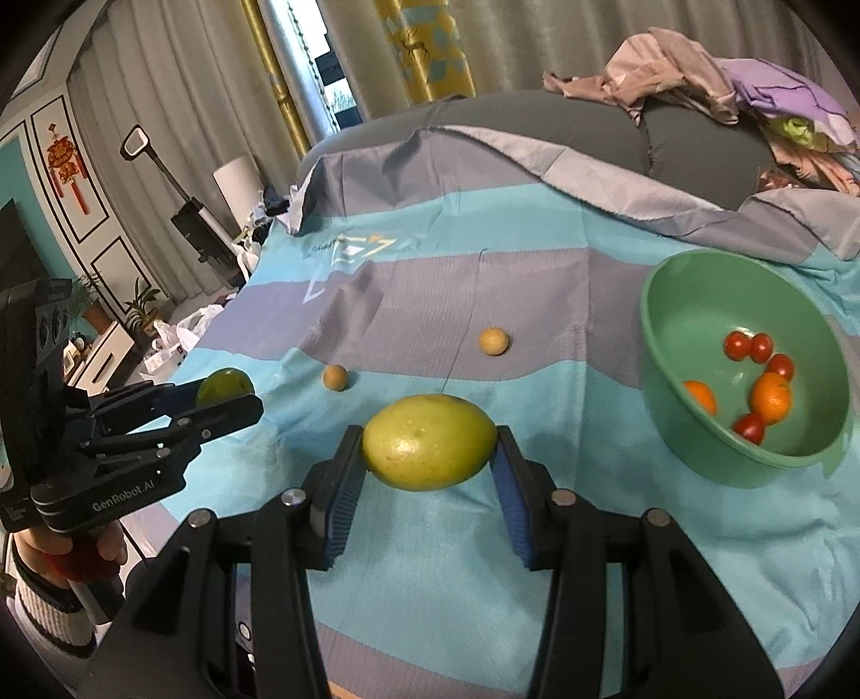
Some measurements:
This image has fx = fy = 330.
Which direction, right or left, gets the yellow-green lemon over to the bowl at (694, 302)?
1) left
2) right
2
Up or down: where is the bowl at (694, 302) in the image relative to the yellow-green lemon?
1) down
2) up
2
Moving the lime horizontally to reach the yellow-green lemon: right or left?
1) right
2) left
1
Does moving the lime to where the yellow-green lemon is mean moving it farther from the camera or closer to the camera?
1) closer
2) farther
1
With the gripper fingers opening to 2 cm, is the yellow-green lemon too wide to fit between them?
1) Yes
2) No
1
